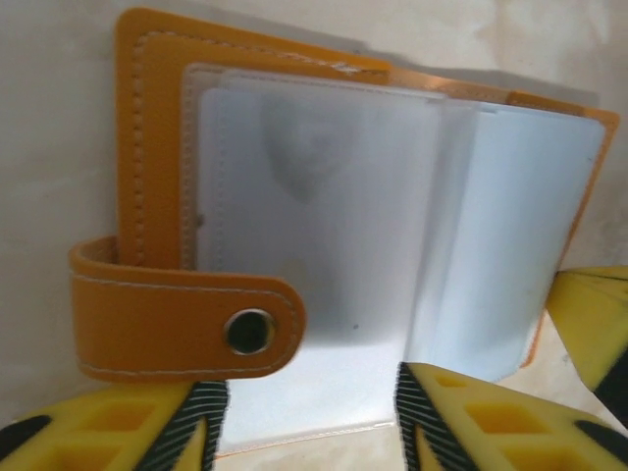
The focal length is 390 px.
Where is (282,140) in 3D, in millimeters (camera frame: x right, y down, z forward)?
(-5, -20, 81)

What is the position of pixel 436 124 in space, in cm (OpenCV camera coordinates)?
(3.2, -2.9, 9.7)

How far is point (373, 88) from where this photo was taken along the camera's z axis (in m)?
0.09

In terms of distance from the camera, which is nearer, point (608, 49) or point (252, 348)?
point (252, 348)

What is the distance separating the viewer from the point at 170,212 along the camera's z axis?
0.07m

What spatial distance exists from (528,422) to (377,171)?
0.06 metres

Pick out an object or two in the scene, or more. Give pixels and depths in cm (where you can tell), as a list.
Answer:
- card holder [157,128]: 7.1 cm
- round metal snap [248,331]: 7.0 cm
- frosted clear plastic sleeve [314,245]

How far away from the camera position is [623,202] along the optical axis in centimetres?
17.0

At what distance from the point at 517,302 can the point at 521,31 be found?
8.6 centimetres

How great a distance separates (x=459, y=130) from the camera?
10.0cm

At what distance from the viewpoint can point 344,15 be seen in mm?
88

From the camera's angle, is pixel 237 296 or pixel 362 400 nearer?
pixel 237 296

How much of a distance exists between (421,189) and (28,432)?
3.67 inches

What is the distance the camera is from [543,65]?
122mm

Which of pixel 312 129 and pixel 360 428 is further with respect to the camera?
pixel 360 428

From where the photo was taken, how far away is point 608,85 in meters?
0.14

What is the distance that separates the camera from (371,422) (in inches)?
4.59

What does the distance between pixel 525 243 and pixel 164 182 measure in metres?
0.11
